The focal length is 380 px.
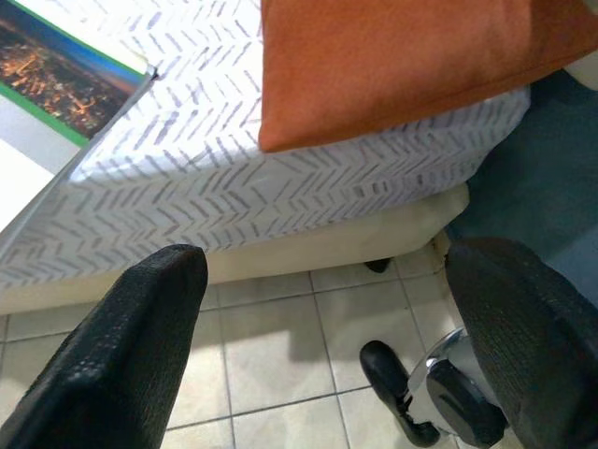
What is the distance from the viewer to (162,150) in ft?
1.171

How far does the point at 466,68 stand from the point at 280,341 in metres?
0.585

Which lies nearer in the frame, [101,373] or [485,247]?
[101,373]

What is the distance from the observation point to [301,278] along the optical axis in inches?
31.14

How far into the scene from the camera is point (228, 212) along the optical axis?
438 mm

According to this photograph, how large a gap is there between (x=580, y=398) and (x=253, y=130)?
35.1cm

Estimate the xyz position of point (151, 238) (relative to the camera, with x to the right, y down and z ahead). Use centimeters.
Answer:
(-17.8, 1.6, 44.6)

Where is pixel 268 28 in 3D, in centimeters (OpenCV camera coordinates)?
(-3.1, -17.8, 34.0)

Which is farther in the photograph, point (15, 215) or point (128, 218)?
point (128, 218)

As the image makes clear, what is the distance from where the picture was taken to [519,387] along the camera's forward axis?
2.80 inches

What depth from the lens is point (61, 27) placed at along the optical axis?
0.383 meters

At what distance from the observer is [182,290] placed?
0.083m

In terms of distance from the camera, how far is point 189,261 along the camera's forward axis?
0.088 m

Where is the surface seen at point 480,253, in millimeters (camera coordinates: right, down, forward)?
(40, 6, 85)

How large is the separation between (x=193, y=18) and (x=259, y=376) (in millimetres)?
581

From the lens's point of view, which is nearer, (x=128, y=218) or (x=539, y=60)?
(x=539, y=60)

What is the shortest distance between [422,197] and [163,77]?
0.360 meters

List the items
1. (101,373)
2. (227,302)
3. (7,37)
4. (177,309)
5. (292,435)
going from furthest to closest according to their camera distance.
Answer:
(227,302) > (292,435) > (7,37) > (177,309) > (101,373)

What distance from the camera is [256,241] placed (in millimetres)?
512

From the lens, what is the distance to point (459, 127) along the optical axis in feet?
1.362

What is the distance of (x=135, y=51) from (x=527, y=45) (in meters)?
0.356

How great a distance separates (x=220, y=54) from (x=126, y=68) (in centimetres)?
9.5

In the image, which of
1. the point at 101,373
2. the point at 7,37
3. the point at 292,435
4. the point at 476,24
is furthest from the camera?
the point at 292,435
